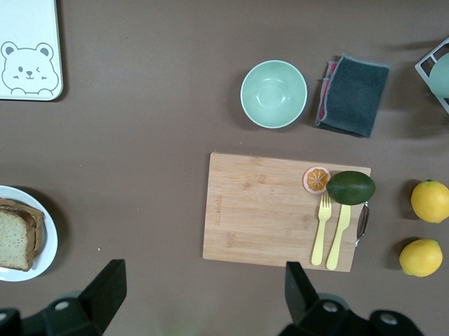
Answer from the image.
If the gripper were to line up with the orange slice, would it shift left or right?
right
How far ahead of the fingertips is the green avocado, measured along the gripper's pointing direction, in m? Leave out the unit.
0.332
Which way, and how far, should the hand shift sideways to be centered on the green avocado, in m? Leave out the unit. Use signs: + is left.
-0.241
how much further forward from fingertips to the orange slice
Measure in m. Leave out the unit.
0.385
